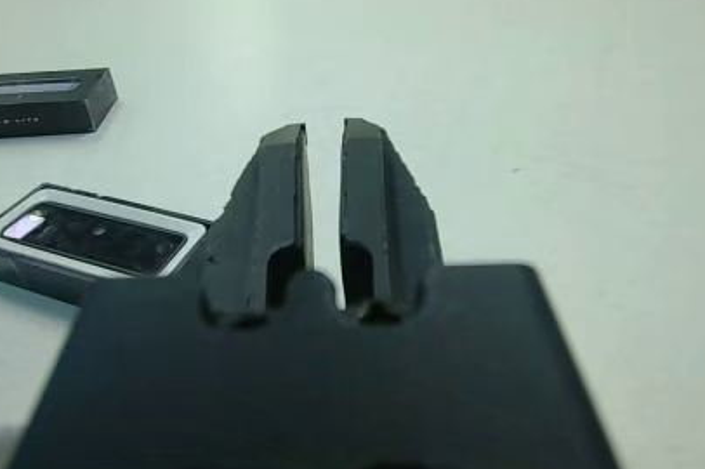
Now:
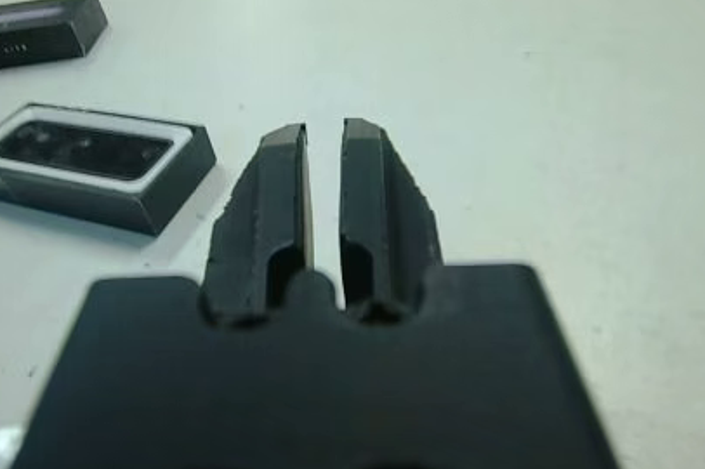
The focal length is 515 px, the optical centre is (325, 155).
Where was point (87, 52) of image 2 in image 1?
[97, 127]
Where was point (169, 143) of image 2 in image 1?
[183, 238]
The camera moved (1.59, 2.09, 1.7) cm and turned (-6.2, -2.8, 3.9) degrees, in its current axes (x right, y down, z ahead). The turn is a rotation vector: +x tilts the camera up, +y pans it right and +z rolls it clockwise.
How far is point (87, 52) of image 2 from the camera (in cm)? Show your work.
In image 1: (97, 127)
Lens distortion: small
Without the rotation = (97, 127) rotated by (6.2, 2.8, -3.9) degrees = (121, 86)
Disparity in x = 121 - 87 = 34 px
Pixels from centre = 121 - 325 = -204 px
Depth = (focal length * move right - pixels from centre * move ahead) / disparity = (515 * 1.59 - (-204) * 1.7) / 34 = (818.85 - (-346.8)) / 34 = 1165.65 / 34 = 34.3 cm
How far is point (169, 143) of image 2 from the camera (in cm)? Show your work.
In image 1: (183, 238)
Lens distortion: small
Without the rotation = (183, 238) rotated by (6.2, 2.8, -3.9) degrees = (215, 189)
Disparity in x = 215 - 169 = 46 px
Pixels from centre = 215 - 325 = -110 px
Depth = (focal length * move right - pixels from centre * move ahead) / disparity = (515 * 1.59 - (-110) * 1.7) / 46 = (818.85 - (-187)) / 46 = 1005.85 / 46 = 21.9 cm
